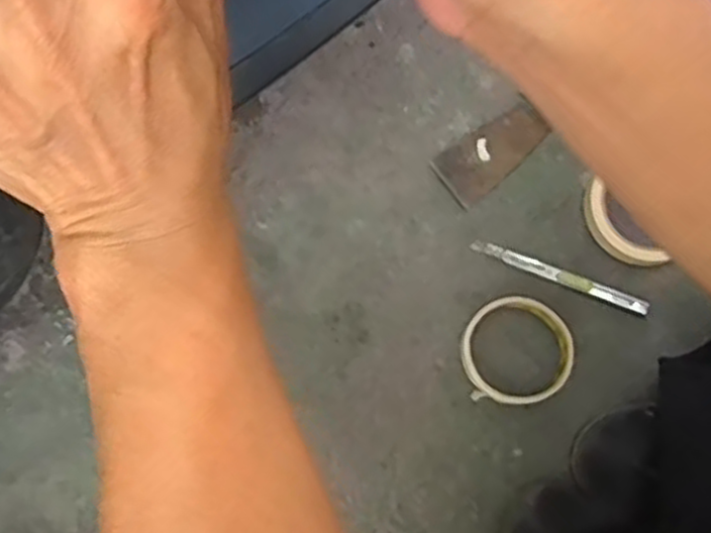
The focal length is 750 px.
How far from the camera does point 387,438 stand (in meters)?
0.597

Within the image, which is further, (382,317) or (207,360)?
(382,317)

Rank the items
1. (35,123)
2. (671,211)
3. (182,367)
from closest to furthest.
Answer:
(35,123), (182,367), (671,211)

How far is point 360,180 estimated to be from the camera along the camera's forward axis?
637mm

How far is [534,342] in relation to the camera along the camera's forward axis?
61.7 centimetres

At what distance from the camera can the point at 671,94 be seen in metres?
0.234

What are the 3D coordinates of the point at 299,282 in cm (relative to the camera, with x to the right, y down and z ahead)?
(-4.6, 1.3, 62.2)

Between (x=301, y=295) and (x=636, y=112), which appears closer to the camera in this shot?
(x=636, y=112)

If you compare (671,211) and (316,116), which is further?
(316,116)

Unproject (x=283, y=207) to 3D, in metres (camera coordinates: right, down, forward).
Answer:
(-0.060, -0.049, 0.633)

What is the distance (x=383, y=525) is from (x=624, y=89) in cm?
43.6

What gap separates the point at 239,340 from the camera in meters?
0.245

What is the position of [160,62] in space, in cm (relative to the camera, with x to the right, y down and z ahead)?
(-5.5, -5.7, 21.3)

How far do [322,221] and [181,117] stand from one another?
402 mm

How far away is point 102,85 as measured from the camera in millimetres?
207

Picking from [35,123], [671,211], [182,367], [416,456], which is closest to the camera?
[35,123]

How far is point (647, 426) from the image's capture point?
578 mm

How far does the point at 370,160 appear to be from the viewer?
0.640m

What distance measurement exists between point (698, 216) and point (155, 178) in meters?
0.186

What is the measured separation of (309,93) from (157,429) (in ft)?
1.530

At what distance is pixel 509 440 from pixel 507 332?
86mm

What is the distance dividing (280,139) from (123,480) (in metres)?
0.446

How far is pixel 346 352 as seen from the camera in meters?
0.610
